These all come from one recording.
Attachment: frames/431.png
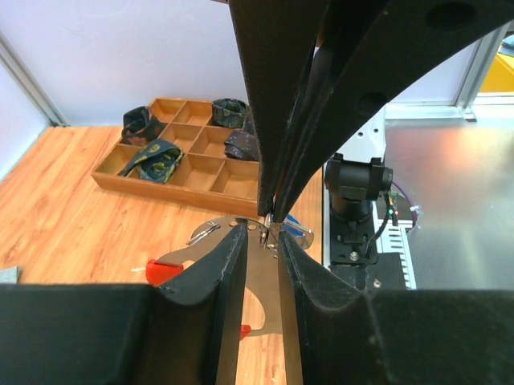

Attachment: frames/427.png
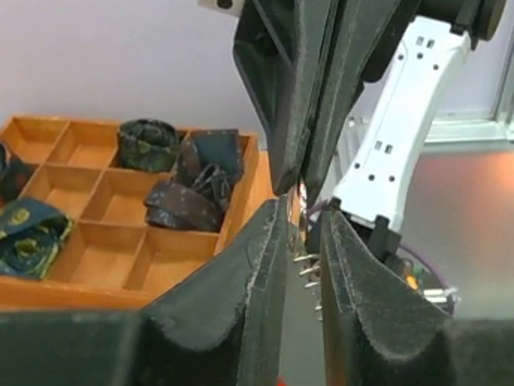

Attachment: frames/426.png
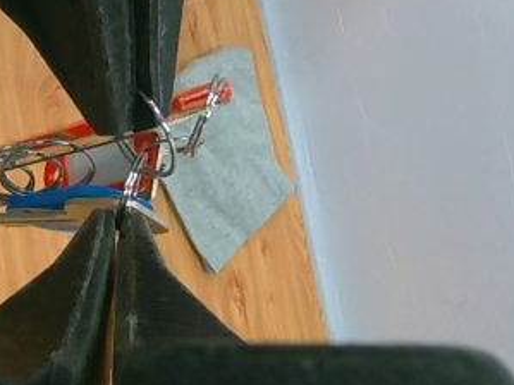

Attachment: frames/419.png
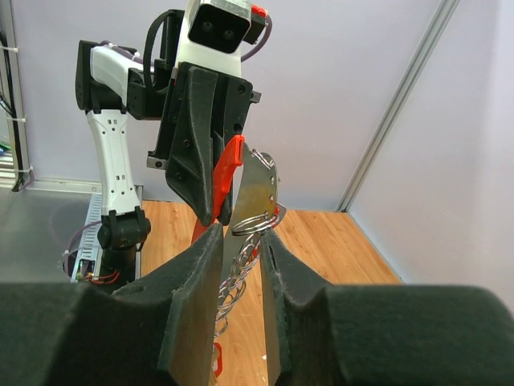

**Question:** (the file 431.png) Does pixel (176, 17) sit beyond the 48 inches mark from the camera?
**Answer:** nope

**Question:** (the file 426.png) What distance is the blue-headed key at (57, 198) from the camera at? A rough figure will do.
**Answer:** around 6 inches

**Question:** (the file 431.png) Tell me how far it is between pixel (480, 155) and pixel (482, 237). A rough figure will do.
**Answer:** around 7 inches

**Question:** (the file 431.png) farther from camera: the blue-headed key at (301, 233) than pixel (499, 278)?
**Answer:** nope

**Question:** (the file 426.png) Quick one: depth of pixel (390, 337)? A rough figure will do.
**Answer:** around 33 inches

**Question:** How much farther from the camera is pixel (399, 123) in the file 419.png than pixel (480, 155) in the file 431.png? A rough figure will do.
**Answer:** 16 inches

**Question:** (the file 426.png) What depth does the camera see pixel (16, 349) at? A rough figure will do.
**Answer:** around 3 inches

